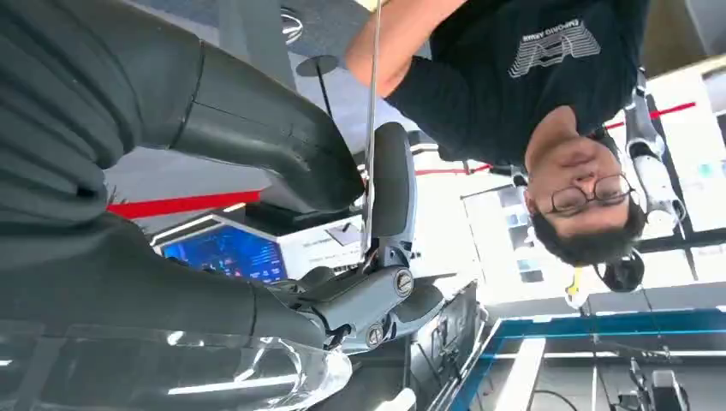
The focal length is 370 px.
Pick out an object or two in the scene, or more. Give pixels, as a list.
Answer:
- card (373, 128)

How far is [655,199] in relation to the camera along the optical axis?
1.419 m

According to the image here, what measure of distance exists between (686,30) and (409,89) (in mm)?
2157

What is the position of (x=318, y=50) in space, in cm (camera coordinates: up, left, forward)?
(97.2, 28.2, 226.8)

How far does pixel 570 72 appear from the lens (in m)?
0.782

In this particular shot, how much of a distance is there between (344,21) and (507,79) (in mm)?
1530

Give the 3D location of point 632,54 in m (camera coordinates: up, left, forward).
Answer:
(0.334, -0.583, 0.796)

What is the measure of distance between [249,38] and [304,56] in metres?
1.114

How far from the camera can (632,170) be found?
1.493 metres

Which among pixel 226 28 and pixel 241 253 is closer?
pixel 226 28

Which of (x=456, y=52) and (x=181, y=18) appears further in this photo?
(x=181, y=18)

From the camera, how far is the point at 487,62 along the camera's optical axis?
2.487 feet

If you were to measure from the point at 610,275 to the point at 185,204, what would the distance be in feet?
6.145

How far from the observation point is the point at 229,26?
1268 mm

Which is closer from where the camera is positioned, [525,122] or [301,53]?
[525,122]

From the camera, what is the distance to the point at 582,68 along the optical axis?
0.786 metres

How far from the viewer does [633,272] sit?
1683 mm

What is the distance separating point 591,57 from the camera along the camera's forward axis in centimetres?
78.6
